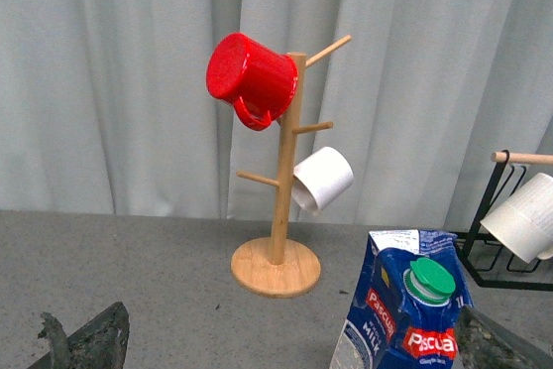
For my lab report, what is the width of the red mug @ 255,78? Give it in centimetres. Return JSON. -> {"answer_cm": 9.2}
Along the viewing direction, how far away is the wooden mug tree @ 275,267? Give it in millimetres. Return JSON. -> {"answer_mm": 566}
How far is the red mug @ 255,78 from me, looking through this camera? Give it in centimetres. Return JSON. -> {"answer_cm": 37.9}
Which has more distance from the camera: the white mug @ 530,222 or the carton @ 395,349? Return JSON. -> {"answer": "white mug"}
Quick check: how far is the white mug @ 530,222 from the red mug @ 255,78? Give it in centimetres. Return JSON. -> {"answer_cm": 40.1}
